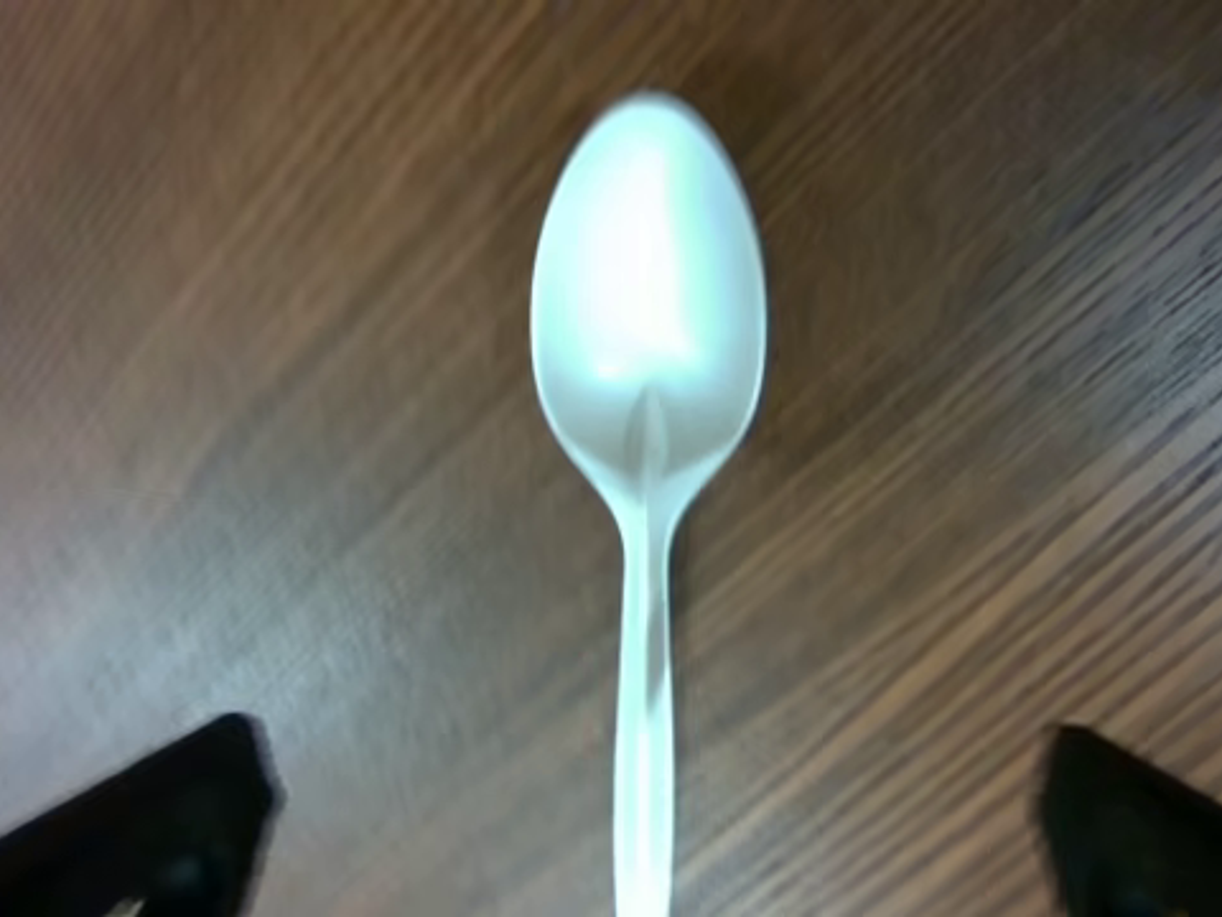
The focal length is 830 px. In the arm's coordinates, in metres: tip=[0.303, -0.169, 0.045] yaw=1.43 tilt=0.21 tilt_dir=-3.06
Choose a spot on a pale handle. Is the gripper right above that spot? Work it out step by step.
Pale handle: at (645, 760)
Going straight down, the gripper lands at: (666, 585)
Offset right in the picture ≈ -0.004 m
Offset up in the picture ≈ -0.037 m
Picture right, in the arm's axes = (cos(yaw), sin(yaw)) = (cos(1.43), sin(1.43)) = (0.140, 0.990)
Picture up, in the arm's axes = (-sin(yaw), cos(yaw)) = (-0.990, 0.140)
Move = offset right × picture right + offset up × picture up = -0.004 × (0.140, 0.990) + (-0.037) × (-0.990, 0.140) = (0.036, -0.009) m
Goal = tip + move = (0.303, -0.169) + (0.036, -0.009) = (0.339, -0.178) m
Distance to move = √(0.036² + (-0.009)²) = 0.037 m
Lined up (within 0.02 m)? 0.037 ≥ 0.02, so no
